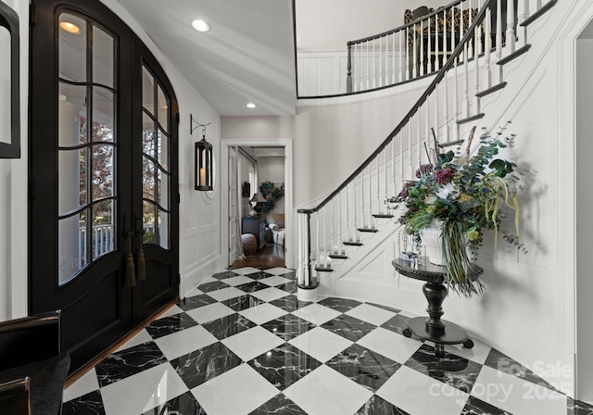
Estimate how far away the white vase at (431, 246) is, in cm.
204.7
